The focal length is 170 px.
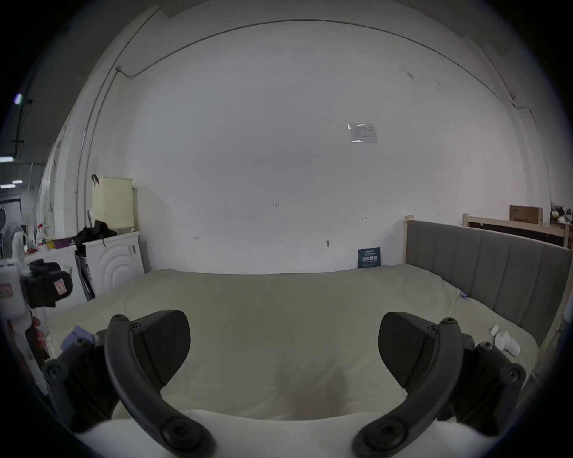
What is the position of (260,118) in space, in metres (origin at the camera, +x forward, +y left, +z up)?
(1.080, 0.190, 0.821)

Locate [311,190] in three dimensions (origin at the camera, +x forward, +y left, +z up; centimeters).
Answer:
(112.3, -16.8, 26.2)

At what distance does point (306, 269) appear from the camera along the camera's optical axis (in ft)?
3.860

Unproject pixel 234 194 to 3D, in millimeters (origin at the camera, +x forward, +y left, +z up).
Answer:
(1154, 371, 250)

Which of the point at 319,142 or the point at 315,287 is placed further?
the point at 319,142

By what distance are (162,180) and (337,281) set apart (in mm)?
1577

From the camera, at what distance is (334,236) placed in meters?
1.145

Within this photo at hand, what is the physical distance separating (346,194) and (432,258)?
0.700 meters

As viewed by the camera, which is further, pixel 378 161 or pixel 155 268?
pixel 155 268

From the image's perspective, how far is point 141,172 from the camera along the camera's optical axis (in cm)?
118.4

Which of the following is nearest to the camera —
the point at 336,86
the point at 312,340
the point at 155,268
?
the point at 312,340

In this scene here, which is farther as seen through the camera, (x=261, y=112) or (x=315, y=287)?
(x=261, y=112)

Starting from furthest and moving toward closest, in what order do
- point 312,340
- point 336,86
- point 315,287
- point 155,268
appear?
point 155,268 > point 336,86 > point 315,287 > point 312,340

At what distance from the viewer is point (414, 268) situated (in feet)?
2.784

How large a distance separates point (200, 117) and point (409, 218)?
182.8 centimetres

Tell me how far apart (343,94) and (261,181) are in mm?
968

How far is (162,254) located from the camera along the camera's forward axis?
125.3 cm

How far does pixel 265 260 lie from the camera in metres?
1.188

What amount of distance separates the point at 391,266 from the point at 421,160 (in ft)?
2.987

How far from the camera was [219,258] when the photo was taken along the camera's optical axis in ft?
3.970

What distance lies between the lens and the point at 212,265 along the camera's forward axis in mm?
1221

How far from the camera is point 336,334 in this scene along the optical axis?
47.7 cm

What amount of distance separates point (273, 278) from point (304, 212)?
48.3 cm
